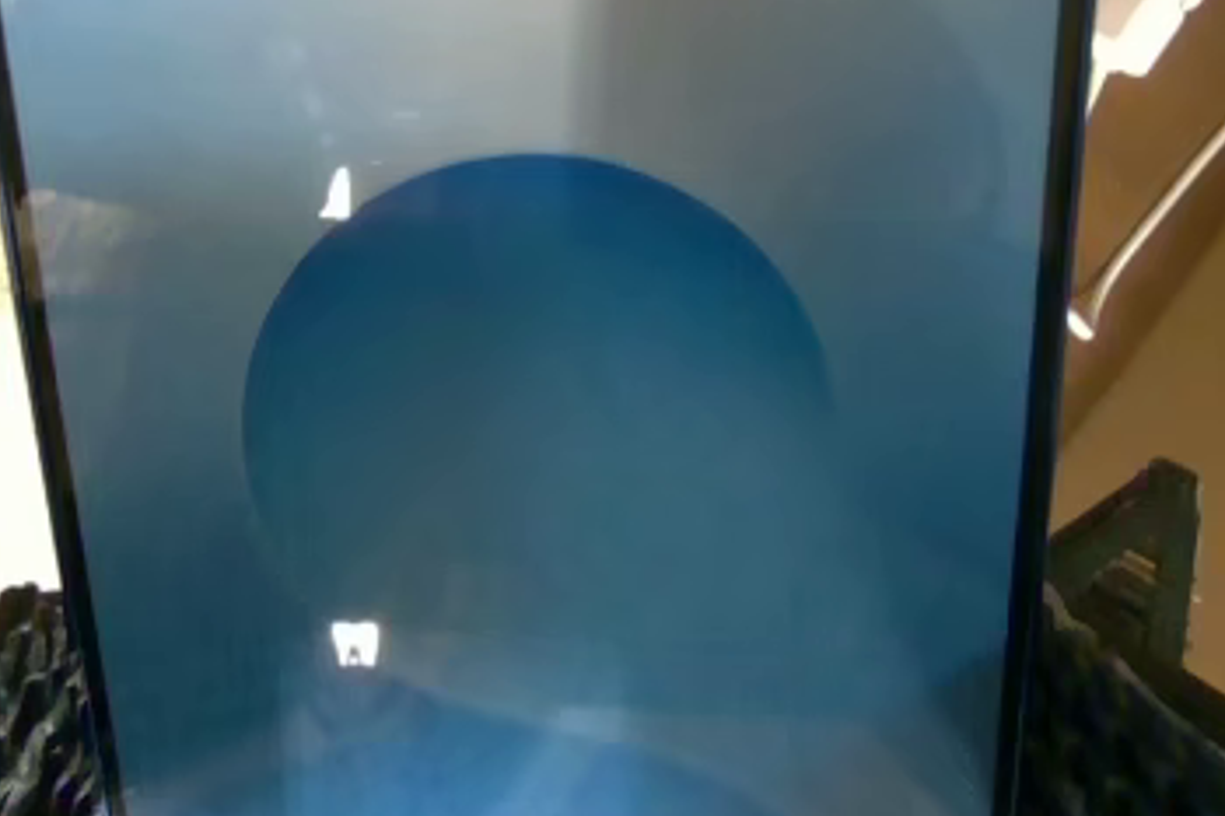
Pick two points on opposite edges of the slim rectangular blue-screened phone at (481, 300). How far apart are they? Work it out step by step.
Real span ≈ 7.5 cm
Edge pixels: (22, 308), (1062, 290)
Span in pixels = √((1062 - 22)² + (308 - 290)²) = 1040 px
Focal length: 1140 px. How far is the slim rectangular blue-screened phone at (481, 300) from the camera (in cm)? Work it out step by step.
Distance from the camera = focal length × real span / span in pixels = 1140 × 7.5 / 1040 = 8.2 cm
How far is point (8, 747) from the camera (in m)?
0.078
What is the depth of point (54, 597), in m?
0.091
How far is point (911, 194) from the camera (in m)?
0.080
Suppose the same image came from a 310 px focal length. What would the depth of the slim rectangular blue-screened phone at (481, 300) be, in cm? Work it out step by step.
Distance from the camera = focal length × real span / span in pixels = 310 × 7.5 / 1040 = 2.2 cm
